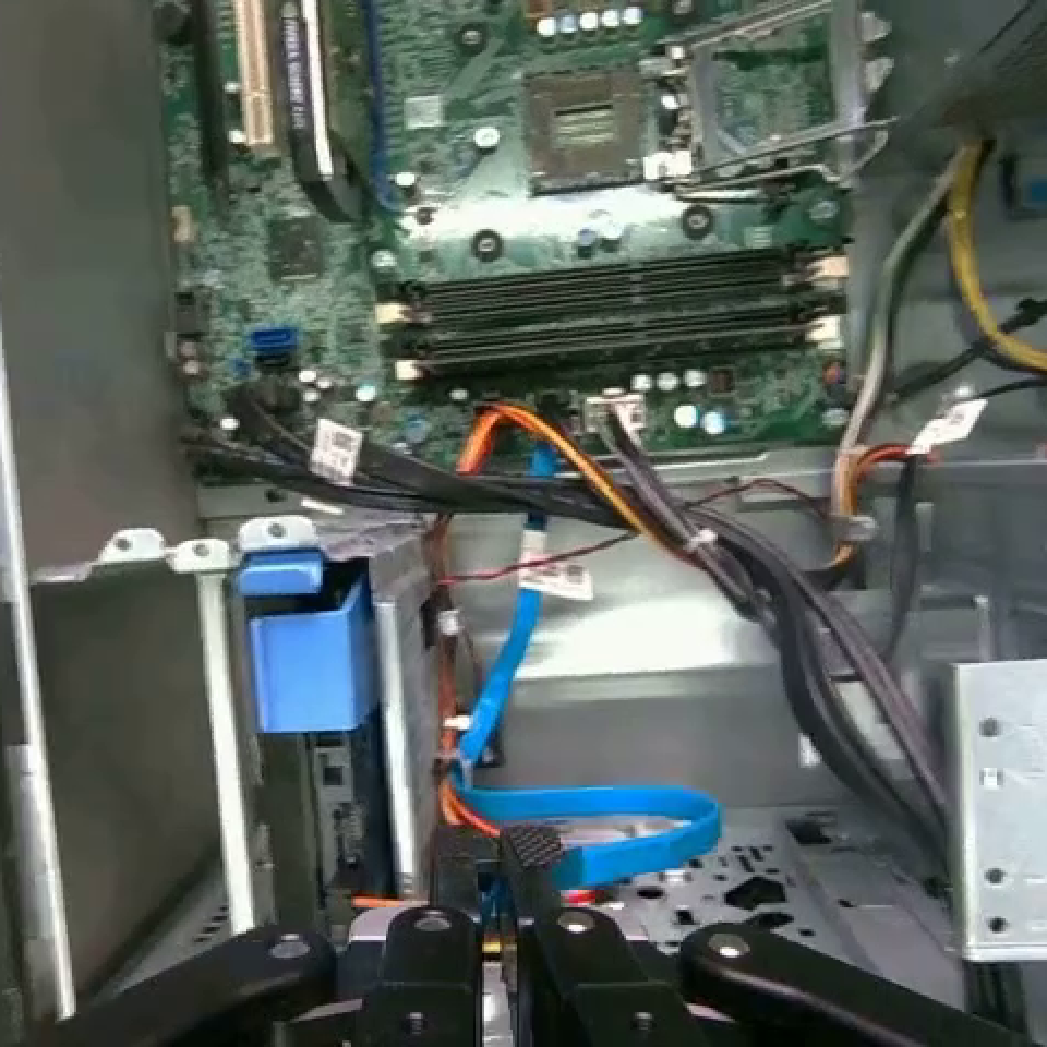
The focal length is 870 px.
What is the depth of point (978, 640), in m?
0.225
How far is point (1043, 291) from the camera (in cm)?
30.3
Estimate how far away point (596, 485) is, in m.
0.266
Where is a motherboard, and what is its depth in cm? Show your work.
Pixel: (572, 208)
Edge pixels: (173, 232), (847, 232)
Apparent span = 847 - 173 = 674 px
Real span ≈ 24.5 cm
Distance from the camera = focal length · real span / apparent span = 870 · 24.5 / 674 = 31.6 cm
